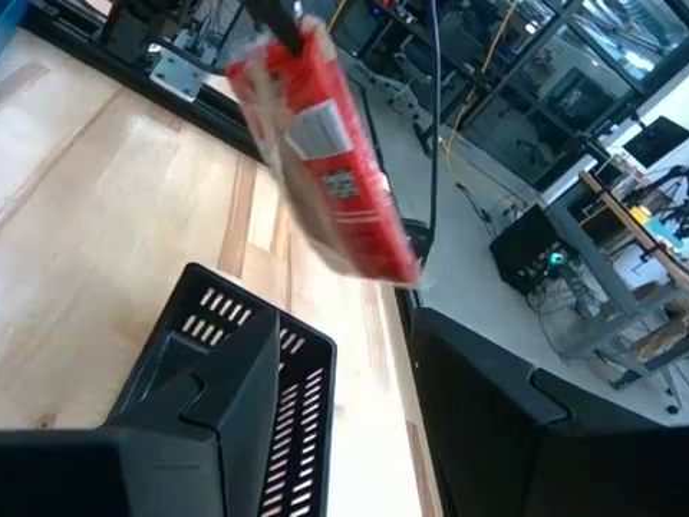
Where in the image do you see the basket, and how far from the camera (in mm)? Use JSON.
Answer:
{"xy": [307, 376], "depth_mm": 309}

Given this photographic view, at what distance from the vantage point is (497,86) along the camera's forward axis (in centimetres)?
419.8

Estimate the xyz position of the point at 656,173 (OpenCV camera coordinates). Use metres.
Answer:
(2.363, -0.649, 3.688)

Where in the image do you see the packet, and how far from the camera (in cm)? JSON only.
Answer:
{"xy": [322, 151], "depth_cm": 25.2}

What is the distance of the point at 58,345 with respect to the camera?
0.250 m

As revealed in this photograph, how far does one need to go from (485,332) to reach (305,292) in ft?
8.044

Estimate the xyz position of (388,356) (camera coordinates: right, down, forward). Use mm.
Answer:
(40, 92, 441)

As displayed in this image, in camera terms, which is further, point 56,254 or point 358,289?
point 358,289

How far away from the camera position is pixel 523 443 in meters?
0.065

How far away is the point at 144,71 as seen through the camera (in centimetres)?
47.5

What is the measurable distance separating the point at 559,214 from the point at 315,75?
349.0 centimetres

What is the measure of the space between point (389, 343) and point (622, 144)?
398.0 cm

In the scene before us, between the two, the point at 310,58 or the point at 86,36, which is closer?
the point at 310,58

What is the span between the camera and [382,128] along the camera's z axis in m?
4.066

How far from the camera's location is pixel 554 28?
4.000 metres

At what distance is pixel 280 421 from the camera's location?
0.299m

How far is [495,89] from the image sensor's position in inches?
165.83

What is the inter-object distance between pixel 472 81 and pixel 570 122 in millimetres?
1001

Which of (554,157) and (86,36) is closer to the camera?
(86,36)
